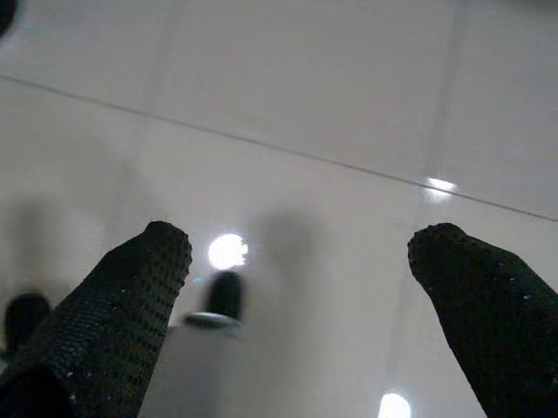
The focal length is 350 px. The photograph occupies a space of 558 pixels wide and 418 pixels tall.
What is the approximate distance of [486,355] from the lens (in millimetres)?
70

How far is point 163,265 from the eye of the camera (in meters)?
0.09

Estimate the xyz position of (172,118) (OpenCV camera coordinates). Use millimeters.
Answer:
(-183, -151, 597)

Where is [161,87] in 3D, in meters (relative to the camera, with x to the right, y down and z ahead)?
(-0.203, -0.207, 0.603)

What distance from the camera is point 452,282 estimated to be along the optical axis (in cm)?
8.2

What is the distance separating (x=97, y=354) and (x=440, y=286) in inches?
3.03

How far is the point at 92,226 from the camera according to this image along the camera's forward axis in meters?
0.58

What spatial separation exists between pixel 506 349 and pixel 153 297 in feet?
0.24

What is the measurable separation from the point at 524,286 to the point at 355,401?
2.034 feet

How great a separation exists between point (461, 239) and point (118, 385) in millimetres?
78

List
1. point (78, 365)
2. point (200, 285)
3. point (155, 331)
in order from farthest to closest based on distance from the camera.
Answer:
point (200, 285) → point (155, 331) → point (78, 365)

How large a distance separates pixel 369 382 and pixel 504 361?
1.991 ft

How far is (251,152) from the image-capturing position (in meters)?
0.60

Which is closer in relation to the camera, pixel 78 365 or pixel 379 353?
pixel 78 365

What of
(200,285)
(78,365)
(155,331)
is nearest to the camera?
(78,365)

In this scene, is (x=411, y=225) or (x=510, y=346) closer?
(x=510, y=346)

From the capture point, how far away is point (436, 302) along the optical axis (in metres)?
0.09

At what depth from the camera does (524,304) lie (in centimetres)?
6.3

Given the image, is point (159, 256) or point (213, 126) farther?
point (213, 126)

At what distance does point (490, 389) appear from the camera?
0.07 metres

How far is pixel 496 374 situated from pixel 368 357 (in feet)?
1.93

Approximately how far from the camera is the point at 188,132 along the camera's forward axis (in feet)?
1.96

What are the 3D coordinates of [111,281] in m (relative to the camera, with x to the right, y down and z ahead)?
(-0.033, 0.015, 0.068)
